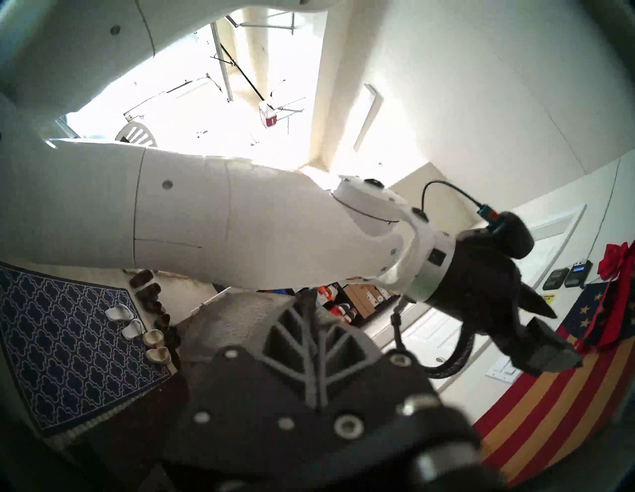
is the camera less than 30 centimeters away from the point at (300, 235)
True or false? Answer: true
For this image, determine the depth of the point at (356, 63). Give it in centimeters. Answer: 274.0 centimeters
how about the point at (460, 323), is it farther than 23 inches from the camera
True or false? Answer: true
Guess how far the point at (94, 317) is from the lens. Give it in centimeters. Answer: 114.8 centimeters
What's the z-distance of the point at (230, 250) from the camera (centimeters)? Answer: 15.1 centimeters
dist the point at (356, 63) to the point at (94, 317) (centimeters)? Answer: 352.4 centimeters
